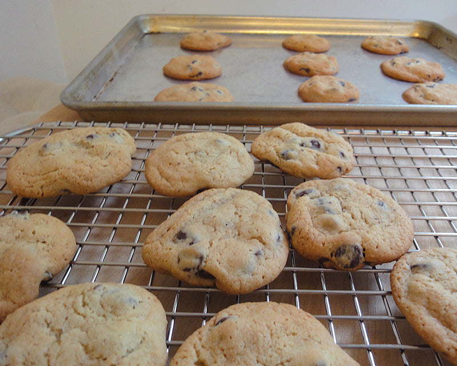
Question: Guess how far the golden brown cookie at <347, 223> is from the lens.
1) 3 inches 2) 6 inches 3) 11 inches
Answer: 3

Question: From the viewpoint of this shot, is point <357, 237> under 20 inches away?
1) Yes 2) No
Answer: 1

Question: I want to know how far the chocolate chip cookie at <220, 242> is from the golden brown cookie at <347, 223>.
1) 3 inches 2) 1 inch
Answer: 1

Question: Which of point <303, 191> and point <1, 293> is at the front, depth-wise?
1) point <1, 293> 2) point <303, 191>
Answer: 1

Question: Work out how far the chocolate chip cookie at <220, 242> is from the camera's viewpoint.
1) 6 inches 2) 10 inches
Answer: 2

Question: depth of point <203, 249>
1) 10 inches 2) 5 inches 3) 7 inches 4) 4 inches
Answer: 1

Question: I'm wondering how far point <1, 293> is from point <357, 237>.
1) 22 inches 2) 7 inches 3) 13 inches
Answer: 2

Question: Report the point-to-point distance between point <203, 249> and point <303, 191>.
1) 6 inches 2) 13 inches 3) 1 inch 4) 3 inches
Answer: 4

